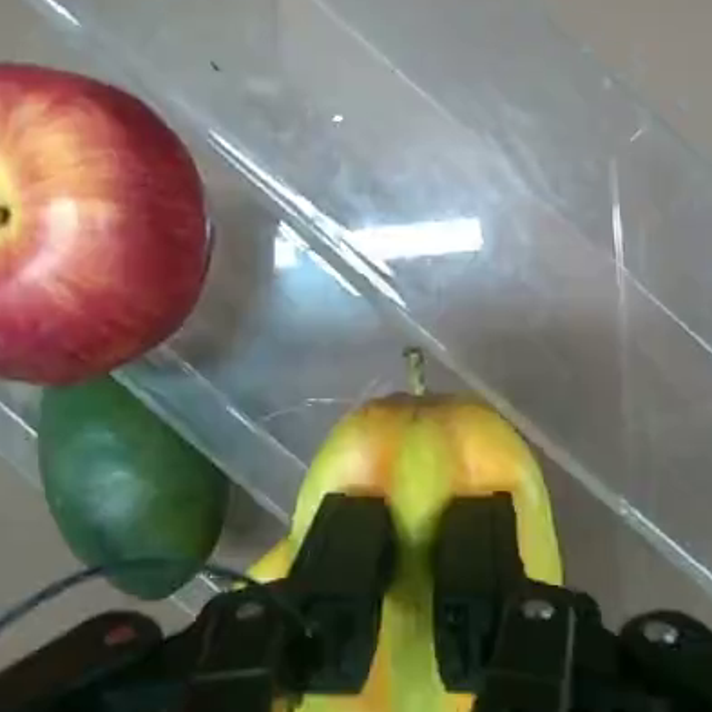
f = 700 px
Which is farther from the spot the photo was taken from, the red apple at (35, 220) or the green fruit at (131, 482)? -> the green fruit
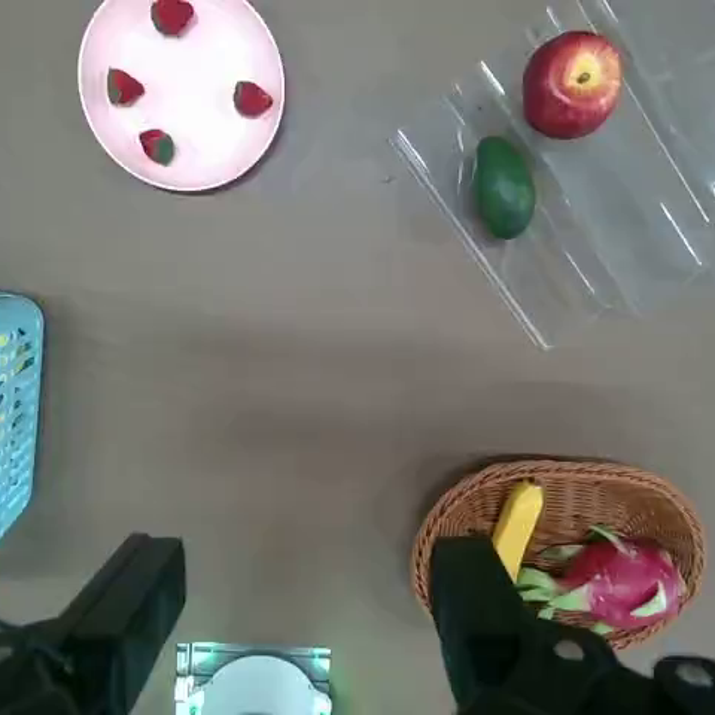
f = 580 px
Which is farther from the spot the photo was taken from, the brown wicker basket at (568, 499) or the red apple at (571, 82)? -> the brown wicker basket
